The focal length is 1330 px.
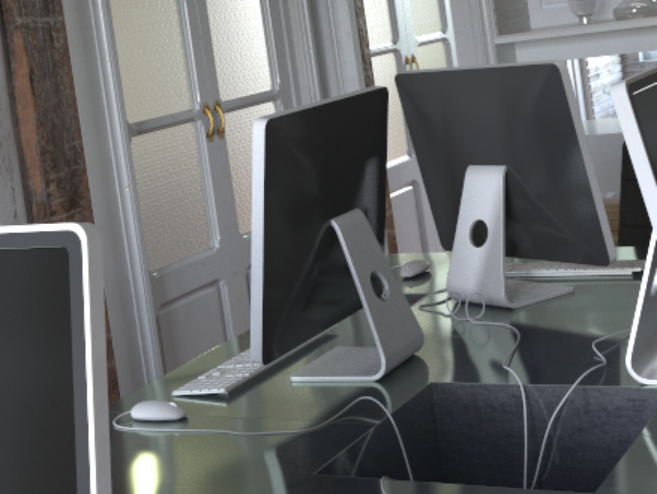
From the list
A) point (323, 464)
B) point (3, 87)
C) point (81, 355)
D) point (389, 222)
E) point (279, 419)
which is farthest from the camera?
point (389, 222)

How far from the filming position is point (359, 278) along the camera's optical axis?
2.34 metres

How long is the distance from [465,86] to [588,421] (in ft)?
2.73

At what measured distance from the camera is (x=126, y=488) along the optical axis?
1.97 m

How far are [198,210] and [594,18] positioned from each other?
155cm

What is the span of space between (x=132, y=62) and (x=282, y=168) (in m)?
1.70

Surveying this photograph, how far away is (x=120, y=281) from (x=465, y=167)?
1.19m

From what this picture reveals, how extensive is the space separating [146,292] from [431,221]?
83.0 inches

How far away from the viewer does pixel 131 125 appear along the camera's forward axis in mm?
3764

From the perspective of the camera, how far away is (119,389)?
11.8ft

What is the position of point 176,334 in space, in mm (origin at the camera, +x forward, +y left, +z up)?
(3936, 448, -254)

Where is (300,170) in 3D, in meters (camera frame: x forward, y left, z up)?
(2.24, 0.05, 0.13)

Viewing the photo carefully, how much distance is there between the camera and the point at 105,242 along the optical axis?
3.55 metres

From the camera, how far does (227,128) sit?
4.23m

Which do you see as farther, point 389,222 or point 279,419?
point 389,222

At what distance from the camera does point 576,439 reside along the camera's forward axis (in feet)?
7.24

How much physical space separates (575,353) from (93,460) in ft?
4.29

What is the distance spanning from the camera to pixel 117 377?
3.59 metres

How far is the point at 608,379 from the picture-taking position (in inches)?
86.5

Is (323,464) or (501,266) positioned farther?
(501,266)

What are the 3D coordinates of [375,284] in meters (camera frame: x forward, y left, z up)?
(2.60, -0.09, -0.07)

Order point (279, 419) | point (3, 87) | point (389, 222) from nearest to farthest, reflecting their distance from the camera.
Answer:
point (279, 419) → point (3, 87) → point (389, 222)

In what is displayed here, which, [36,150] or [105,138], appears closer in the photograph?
[36,150]
